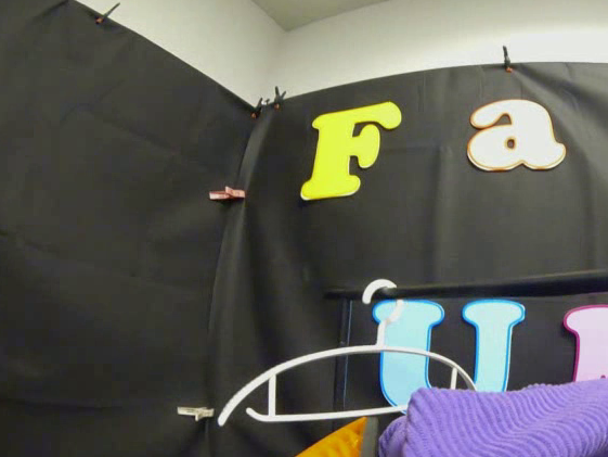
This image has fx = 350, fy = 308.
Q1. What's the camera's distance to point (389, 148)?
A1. 88.9 cm

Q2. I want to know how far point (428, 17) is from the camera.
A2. 128.6 cm

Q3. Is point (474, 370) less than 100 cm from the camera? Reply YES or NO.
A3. YES

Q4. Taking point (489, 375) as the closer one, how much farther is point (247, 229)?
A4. 50.0 cm

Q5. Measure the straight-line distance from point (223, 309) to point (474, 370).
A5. 68.5 cm

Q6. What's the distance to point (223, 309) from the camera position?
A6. 95.3 cm

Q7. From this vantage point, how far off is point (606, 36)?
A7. 75.2 cm

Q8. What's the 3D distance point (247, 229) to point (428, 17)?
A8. 135.9 cm

